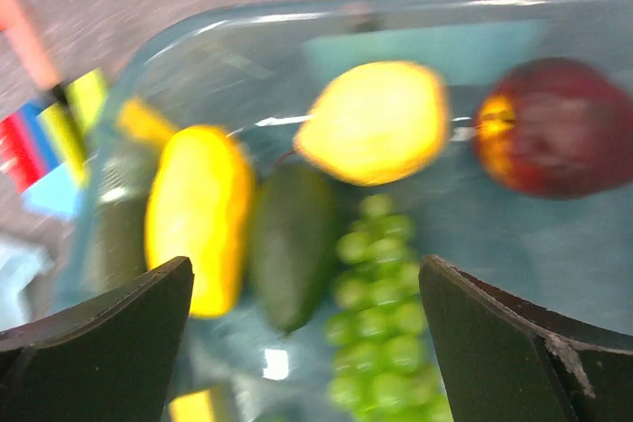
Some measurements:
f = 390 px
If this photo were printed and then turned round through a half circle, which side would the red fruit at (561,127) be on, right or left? left
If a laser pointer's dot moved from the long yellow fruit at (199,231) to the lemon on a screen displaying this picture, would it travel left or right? right
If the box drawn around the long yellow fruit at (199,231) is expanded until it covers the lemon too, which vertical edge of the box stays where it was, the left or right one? left
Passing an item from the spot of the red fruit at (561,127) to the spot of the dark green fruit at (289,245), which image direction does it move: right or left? left
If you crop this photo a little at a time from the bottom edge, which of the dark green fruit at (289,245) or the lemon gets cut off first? the dark green fruit
